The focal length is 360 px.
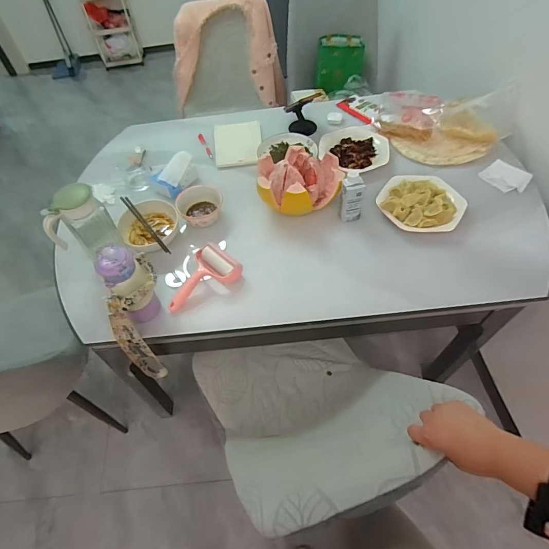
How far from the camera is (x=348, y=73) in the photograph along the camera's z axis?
5.091ft

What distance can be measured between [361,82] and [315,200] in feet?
3.039

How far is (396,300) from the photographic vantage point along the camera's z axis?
93.3 centimetres

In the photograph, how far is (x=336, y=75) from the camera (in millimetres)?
1571

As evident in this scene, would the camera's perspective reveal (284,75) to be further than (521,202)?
Yes

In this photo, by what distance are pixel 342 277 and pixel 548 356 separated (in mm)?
749

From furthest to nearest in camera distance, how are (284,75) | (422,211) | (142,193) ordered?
(284,75) > (142,193) > (422,211)

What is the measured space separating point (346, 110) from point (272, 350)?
0.806 m

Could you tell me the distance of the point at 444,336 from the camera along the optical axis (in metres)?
1.457

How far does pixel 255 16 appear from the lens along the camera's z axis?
4.737 feet

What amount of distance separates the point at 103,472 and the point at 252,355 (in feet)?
2.448

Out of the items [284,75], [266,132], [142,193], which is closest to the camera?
[142,193]

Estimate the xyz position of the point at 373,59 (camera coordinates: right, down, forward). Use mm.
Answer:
(432, -952, 1616)

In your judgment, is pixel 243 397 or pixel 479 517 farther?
pixel 479 517

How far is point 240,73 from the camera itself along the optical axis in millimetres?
1568

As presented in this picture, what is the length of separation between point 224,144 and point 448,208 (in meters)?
0.671

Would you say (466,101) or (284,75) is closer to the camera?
(466,101)

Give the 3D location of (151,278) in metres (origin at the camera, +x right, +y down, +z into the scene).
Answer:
(-0.262, 0.007, 0.744)

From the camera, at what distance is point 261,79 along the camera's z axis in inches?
61.04

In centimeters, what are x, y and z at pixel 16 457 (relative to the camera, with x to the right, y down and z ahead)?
(-92.0, 65.3, 123.4)

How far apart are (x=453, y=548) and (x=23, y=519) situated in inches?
54.19

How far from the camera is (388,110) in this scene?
1.141 metres

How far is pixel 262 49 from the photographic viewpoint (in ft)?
4.928
